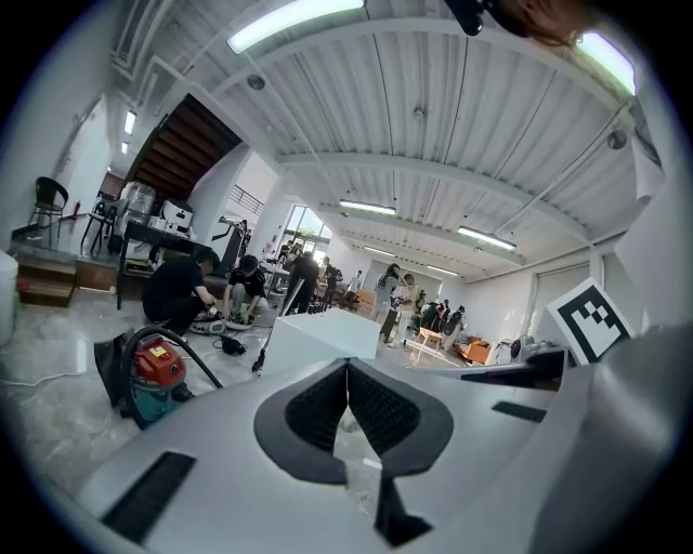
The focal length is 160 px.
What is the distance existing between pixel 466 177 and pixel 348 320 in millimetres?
2399

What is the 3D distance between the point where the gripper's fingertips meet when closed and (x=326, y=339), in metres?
1.044

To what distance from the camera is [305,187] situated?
139.47 inches

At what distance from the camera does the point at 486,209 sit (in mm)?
2128

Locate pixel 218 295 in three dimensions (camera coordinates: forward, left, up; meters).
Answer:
(2.400, 2.184, -0.280)

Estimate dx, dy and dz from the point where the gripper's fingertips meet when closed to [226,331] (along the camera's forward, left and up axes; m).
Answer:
(1.476, 1.358, -0.540)

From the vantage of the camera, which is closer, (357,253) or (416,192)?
(416,192)

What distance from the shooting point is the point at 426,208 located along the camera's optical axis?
2.909 meters

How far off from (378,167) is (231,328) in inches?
112.55

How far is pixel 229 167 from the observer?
2.196 meters

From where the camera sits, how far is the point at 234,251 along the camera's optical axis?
284.5 cm

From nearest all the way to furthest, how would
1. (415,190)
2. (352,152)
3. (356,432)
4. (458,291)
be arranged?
1. (356,432)
2. (352,152)
3. (415,190)
4. (458,291)

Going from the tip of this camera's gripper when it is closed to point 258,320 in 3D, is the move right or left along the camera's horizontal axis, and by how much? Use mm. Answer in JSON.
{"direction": "left", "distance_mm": 1327}

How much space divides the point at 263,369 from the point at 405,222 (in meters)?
3.922

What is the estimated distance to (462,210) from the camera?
2.467 metres

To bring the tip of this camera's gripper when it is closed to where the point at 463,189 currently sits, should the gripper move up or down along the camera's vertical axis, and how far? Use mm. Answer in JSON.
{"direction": "up", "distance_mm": 1429}

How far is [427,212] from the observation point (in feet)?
10.004

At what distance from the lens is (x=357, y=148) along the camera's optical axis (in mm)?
2042

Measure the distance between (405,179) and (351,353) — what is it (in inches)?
106.01

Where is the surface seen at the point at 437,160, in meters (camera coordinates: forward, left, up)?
(1.731, -1.228, 1.587)

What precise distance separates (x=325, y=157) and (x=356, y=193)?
115.3cm

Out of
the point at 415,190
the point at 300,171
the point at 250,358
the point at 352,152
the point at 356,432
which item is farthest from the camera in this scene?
the point at 300,171

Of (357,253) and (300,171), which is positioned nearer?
(300,171)

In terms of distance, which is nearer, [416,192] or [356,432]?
[356,432]

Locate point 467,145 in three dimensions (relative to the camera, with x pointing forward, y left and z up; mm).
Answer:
(1306, -1396, 1545)

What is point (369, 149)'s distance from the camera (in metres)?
1.990

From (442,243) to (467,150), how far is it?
9.970 ft
